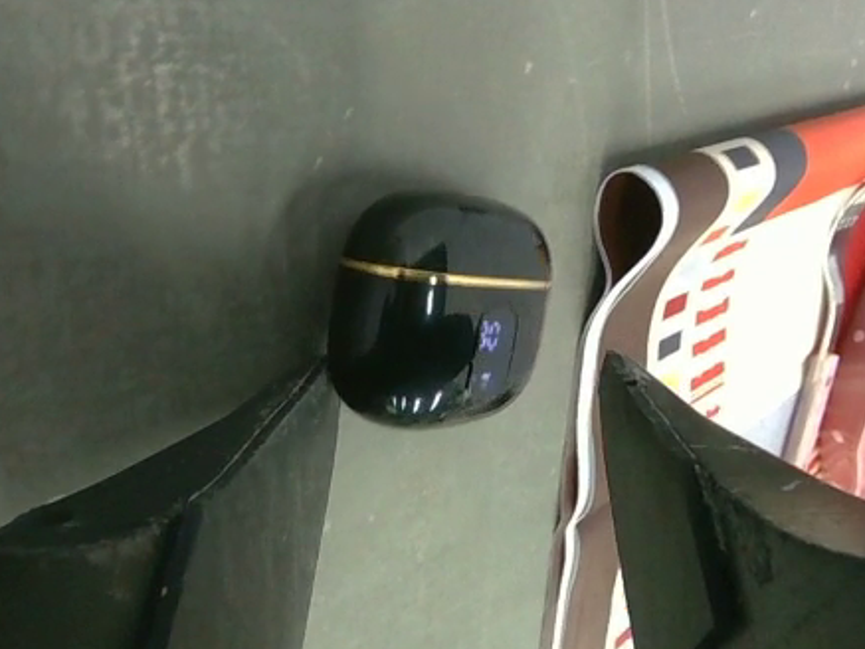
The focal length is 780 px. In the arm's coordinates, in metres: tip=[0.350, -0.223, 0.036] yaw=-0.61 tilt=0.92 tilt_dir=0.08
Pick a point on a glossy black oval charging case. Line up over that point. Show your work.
Glossy black oval charging case: at (442, 283)
Spot straight below the gripper: (464, 375)
Gap right in the image ~ -0.008 m
Gap up in the image ~ 0.021 m
Image right, in the arm's axes = (cos(yaw), sin(yaw)) = (cos(-0.61), sin(-0.61)) = (0.820, -0.573)
Image up, in the arm's axes = (-sin(yaw), cos(yaw)) = (0.573, 0.820)
Move = gap right * image right + gap up * image up = -0.008 * (0.820, -0.573) + 0.021 * (0.573, 0.820) = (0.005, 0.022) m
Target = tip + move = (0.350, -0.223) + (0.005, 0.022) = (0.355, -0.201) m
Length of the move = sqrt(0.005**2 + 0.022**2) = 0.023 m
Already lined up (within 0.02 m)? 0.023 >= 0.02, so no
